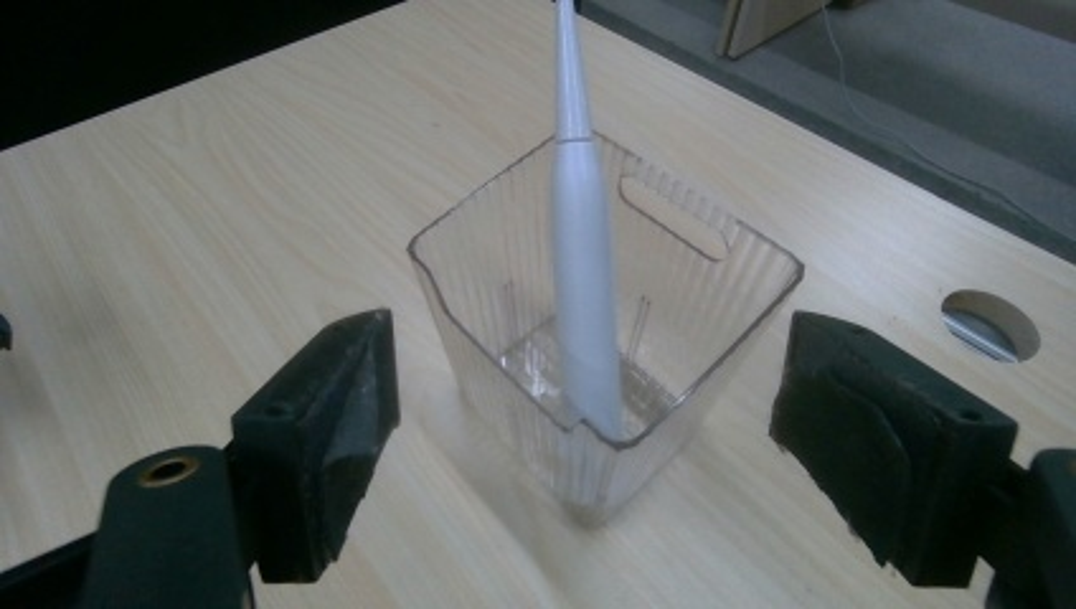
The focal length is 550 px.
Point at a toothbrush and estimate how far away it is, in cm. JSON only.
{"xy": [584, 277], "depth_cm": 21.5}
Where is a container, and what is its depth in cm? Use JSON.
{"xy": [709, 305], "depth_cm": 22.4}
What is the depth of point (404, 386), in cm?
28.4
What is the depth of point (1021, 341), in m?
0.310
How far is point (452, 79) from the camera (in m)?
0.457
